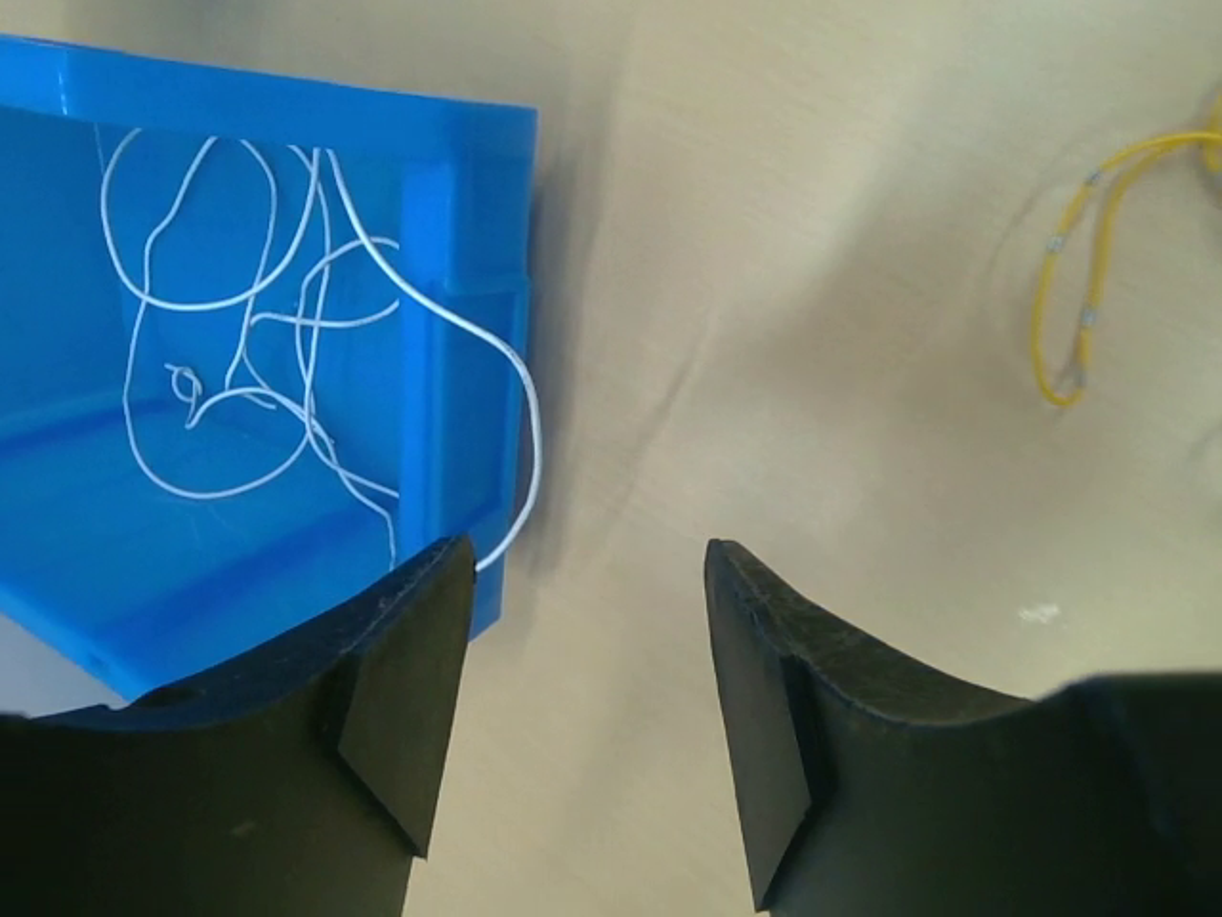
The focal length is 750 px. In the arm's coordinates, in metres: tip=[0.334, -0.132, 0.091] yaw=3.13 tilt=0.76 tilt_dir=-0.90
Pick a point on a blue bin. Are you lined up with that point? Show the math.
Blue bin: at (149, 583)
Where the gripper would land if it went straight down: (729, 456)
Error right in the picture ≈ -0.139 m
Error up in the picture ≈ -0.036 m
Picture right, in the arm's axes = (cos(yaw), sin(yaw)) = (cos(3.13), sin(3.13)) = (-1.000, 0.012)
Picture up, in the arm's axes = (-sin(yaw), cos(yaw)) = (-0.012, -1.000)
Move = error right × picture right + error up × picture up = -0.139 × (-1.000, 0.012) + (-0.036) × (-0.012, -1.000) = (0.139, 0.034) m
New position = tip + move = (0.334, -0.132) + (0.139, 0.034) = (0.473, -0.098) m
Length of the move = √(0.139² + 0.034²) = 0.143 m
Lined up (within 0.02 m)? 0.143 ≥ 0.02, so no
